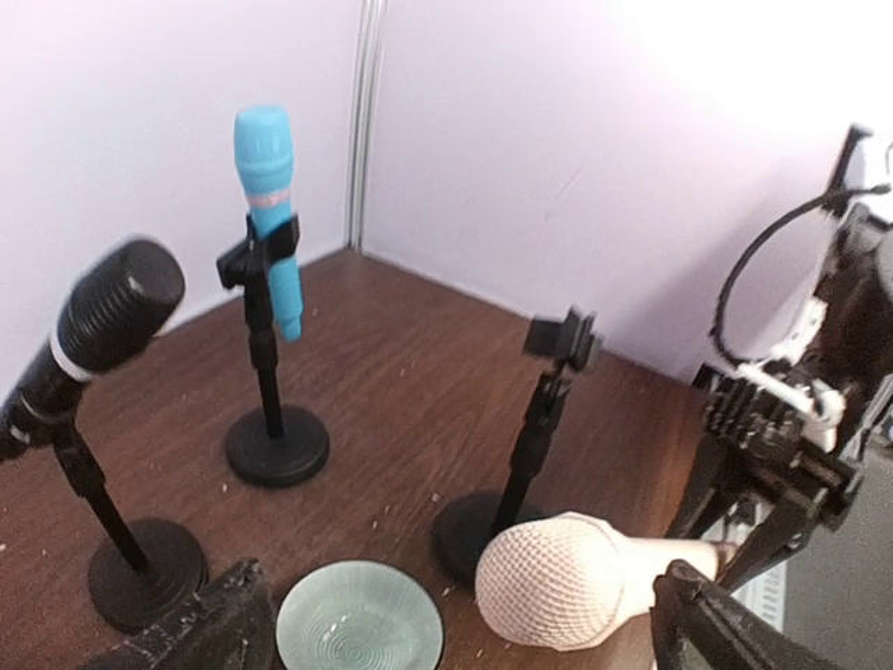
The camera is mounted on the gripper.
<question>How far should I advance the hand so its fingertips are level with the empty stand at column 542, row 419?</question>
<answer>The empty stand at column 542, row 419: 19.5 centimetres.</answer>
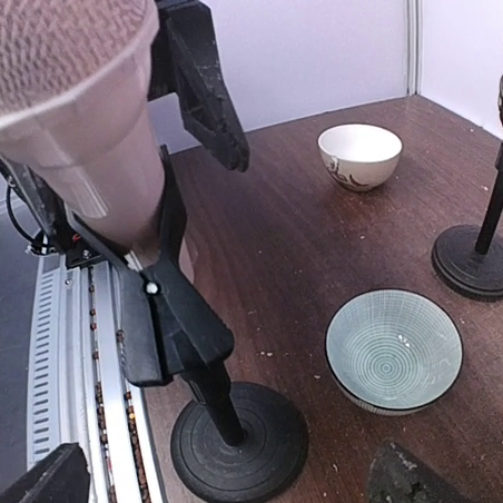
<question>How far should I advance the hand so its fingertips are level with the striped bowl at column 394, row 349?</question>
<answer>The striped bowl at column 394, row 349: 18.1 centimetres.</answer>
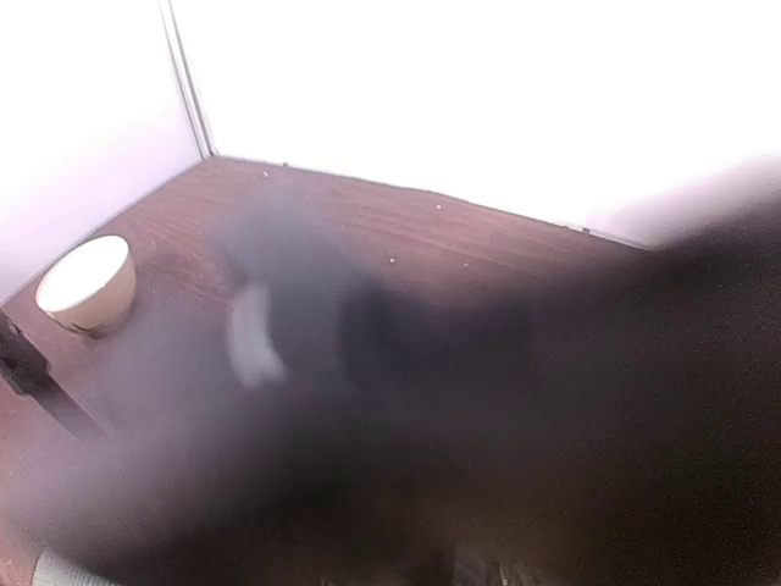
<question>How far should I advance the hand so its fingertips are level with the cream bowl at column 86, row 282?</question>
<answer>The cream bowl at column 86, row 282: 27.8 centimetres.</answer>
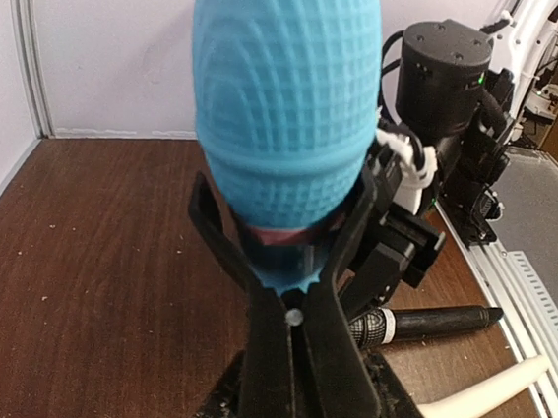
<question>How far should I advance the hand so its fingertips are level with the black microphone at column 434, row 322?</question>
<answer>The black microphone at column 434, row 322: 16.9 centimetres.</answer>
